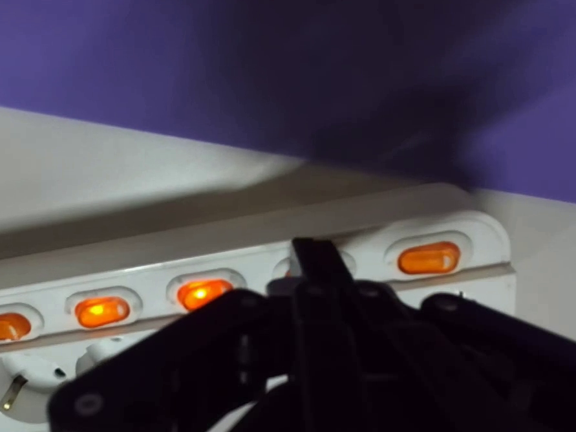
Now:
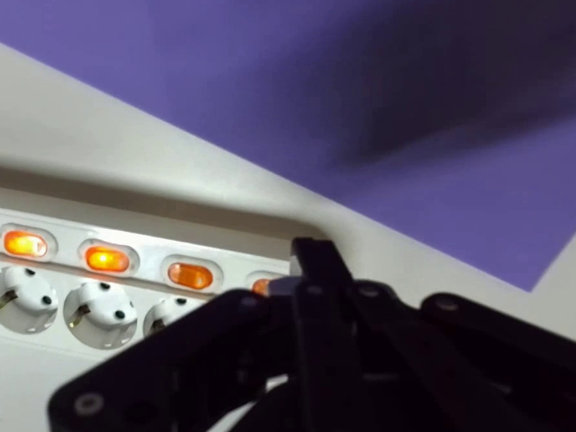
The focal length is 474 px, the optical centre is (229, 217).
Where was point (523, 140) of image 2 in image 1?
out of view
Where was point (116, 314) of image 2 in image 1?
hidden
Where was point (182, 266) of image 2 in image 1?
hidden
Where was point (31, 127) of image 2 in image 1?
[60, 183]
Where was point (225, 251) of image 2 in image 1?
hidden
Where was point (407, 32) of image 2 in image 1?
out of view
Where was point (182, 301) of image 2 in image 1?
hidden
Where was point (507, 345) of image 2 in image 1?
on the gripper
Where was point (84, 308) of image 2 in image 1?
hidden
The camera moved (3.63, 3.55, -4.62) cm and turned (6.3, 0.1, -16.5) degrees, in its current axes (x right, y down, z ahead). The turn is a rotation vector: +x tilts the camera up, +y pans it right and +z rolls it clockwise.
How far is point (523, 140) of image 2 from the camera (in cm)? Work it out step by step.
In image 1: out of view, so can't triangulate
Depth by eye ≈ 23.1 cm
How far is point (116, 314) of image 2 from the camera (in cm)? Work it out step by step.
In image 1: hidden, so can't triangulate
Depth by eye ≈ 25.8 cm
